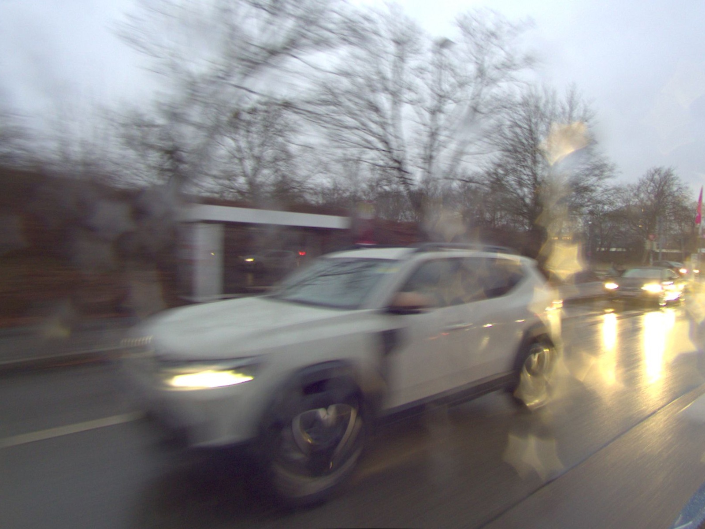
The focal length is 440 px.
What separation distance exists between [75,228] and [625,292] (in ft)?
57.7

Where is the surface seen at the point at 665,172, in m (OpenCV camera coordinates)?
(55.33, -15.65, 74.66)

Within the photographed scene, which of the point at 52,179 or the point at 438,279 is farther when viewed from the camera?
the point at 52,179

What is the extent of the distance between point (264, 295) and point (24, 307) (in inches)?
289

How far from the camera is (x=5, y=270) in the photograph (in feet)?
30.8

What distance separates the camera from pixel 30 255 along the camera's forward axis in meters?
9.86

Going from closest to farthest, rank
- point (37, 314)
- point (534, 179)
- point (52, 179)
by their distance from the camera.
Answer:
point (37, 314) → point (52, 179) → point (534, 179)

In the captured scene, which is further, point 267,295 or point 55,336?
point 55,336

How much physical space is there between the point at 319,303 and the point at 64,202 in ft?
33.3

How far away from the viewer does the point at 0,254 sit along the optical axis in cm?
1001

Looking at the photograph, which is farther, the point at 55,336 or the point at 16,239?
the point at 16,239

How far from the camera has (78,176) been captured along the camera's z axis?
1221 centimetres

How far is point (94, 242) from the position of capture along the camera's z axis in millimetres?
11263

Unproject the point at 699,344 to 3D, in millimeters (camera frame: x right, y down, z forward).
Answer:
(6382, 1405, 7760)

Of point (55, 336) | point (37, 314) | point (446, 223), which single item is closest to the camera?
point (55, 336)

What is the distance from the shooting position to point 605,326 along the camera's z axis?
9.94m

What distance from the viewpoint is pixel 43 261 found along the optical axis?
993 centimetres

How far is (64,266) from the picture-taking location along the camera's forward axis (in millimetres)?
10069

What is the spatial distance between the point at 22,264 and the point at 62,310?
5.07 ft

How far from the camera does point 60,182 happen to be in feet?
38.1

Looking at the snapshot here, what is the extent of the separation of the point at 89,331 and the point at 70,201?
4769 mm

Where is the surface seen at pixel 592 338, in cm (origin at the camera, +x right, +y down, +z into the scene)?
(464, 138, 825)

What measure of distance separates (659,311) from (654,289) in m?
2.58
